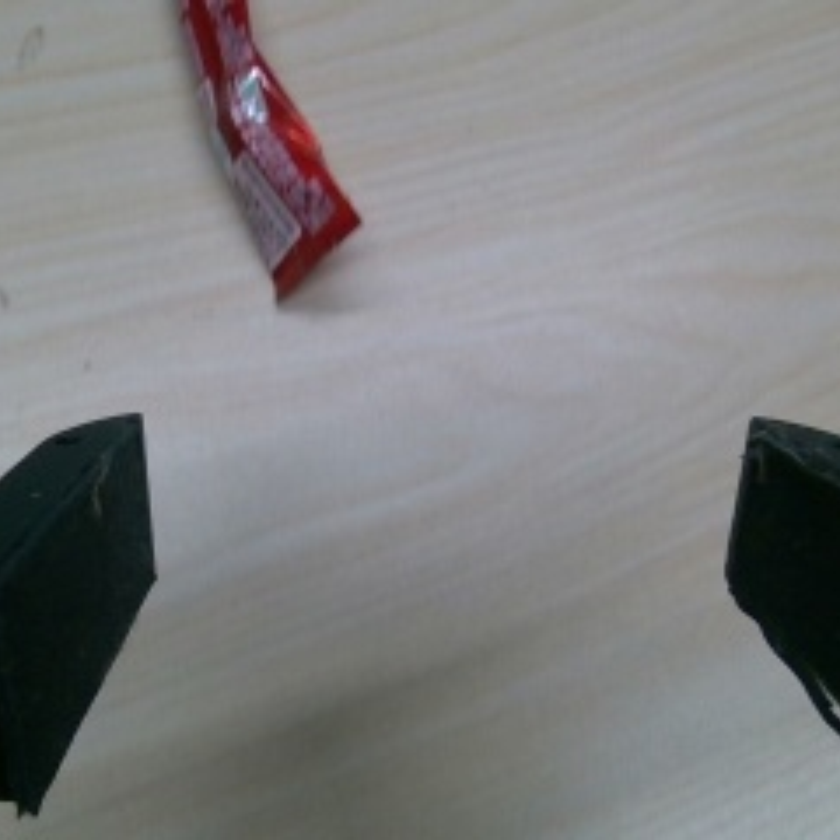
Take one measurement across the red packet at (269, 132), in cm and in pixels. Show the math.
Real size ≈ 2.2 cm
Endpoints: (217, 155), (301, 119)
Apparent size = √((301 - 217)² + (155 - 119)²) = 91 px
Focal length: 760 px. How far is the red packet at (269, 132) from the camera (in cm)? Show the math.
Depth = focal length × real size / apparent size = 760 × 2.2 / 91 = 18.4 cm
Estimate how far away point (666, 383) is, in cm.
16.8
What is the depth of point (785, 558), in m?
0.09
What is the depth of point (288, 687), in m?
0.14
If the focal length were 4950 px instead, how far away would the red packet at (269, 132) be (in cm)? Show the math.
Depth = focal length × real size / apparent size = 4950 × 2.2 / 91 = 119.7 cm
